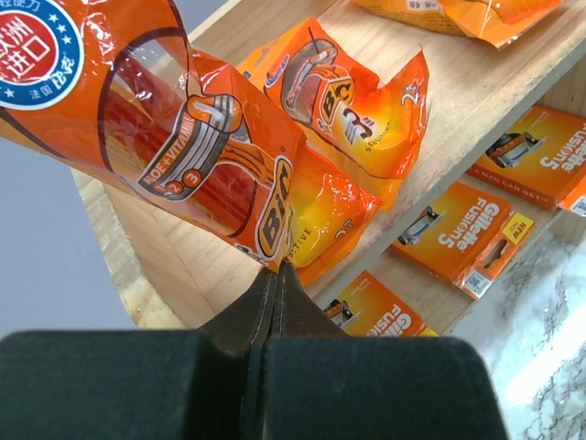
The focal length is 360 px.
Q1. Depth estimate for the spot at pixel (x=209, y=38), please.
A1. 235 mm

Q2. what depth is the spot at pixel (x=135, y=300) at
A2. 147 mm

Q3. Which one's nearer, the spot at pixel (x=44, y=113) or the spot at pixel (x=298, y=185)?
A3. the spot at pixel (x=44, y=113)

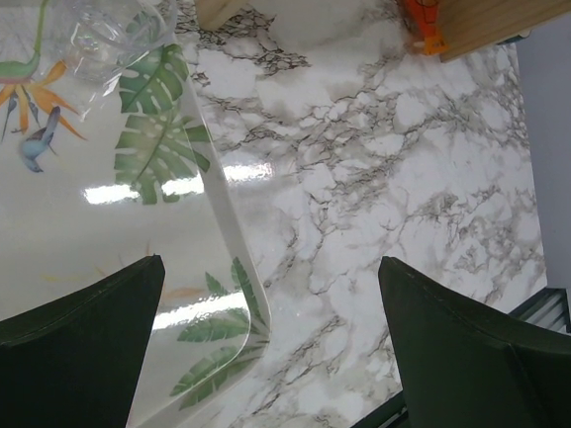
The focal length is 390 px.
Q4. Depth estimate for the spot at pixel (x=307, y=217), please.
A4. 381 mm

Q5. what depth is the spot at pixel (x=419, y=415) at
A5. 107 mm

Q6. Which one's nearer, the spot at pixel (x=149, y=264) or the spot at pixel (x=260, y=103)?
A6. the spot at pixel (x=149, y=264)

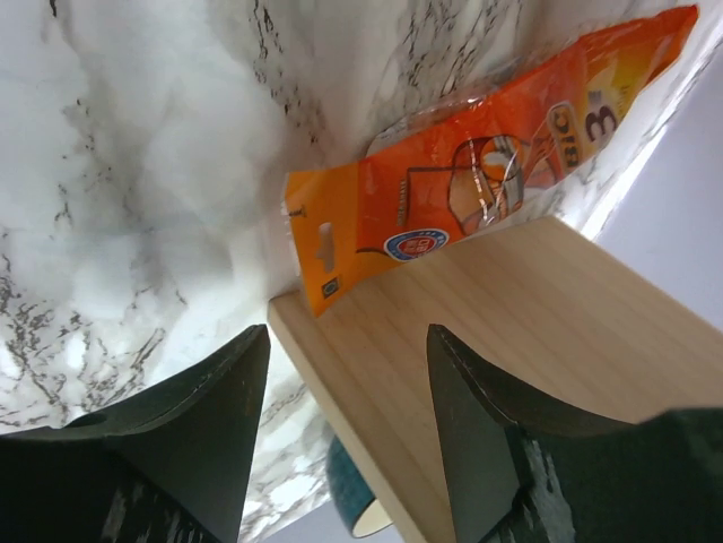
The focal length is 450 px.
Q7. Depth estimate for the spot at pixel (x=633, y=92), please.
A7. 187 mm

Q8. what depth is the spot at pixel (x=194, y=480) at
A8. 83 mm

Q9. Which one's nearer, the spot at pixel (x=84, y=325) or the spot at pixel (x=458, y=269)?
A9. the spot at pixel (x=84, y=325)

